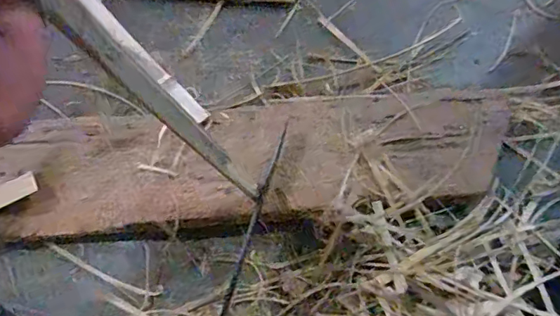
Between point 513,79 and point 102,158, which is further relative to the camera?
point 513,79

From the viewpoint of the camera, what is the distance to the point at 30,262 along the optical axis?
50.6 centimetres

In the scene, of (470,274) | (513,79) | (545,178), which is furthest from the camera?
(513,79)

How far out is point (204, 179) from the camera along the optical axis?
50.0 cm

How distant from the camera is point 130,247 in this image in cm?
52.1

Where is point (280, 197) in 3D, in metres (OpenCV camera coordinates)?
(0.001, 0.039, 0.486)

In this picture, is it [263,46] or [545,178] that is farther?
[263,46]

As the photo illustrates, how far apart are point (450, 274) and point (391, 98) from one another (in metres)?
0.192

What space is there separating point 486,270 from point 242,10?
0.417m

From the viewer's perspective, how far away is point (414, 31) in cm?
61.1

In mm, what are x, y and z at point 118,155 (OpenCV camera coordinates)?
(-169, -3, 510)

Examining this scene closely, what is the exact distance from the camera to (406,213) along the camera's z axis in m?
0.479

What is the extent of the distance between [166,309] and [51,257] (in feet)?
0.442

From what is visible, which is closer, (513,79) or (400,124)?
(400,124)

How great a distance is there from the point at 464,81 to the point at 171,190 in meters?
0.370

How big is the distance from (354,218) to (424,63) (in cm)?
23.5

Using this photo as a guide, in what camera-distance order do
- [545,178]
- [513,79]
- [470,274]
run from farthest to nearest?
[513,79], [545,178], [470,274]

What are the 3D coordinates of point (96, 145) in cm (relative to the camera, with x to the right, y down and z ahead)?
(-19.2, -1.3, 51.1)

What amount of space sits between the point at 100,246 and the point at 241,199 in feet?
0.534

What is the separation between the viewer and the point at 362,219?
0.477 metres

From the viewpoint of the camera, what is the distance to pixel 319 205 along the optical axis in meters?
0.484

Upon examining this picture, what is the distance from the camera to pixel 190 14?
2.042 feet

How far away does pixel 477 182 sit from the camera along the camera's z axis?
1.631 ft
